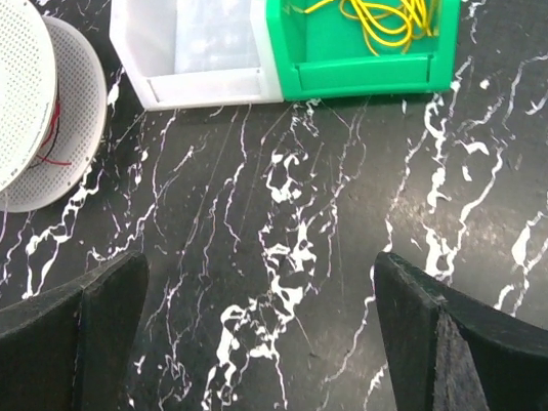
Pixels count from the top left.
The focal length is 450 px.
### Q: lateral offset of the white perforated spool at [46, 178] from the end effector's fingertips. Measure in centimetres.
left: 21.6 cm

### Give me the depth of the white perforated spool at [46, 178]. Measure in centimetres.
42.6 cm

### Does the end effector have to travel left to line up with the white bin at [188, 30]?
yes

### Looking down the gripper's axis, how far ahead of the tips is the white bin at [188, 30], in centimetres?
29.6 cm

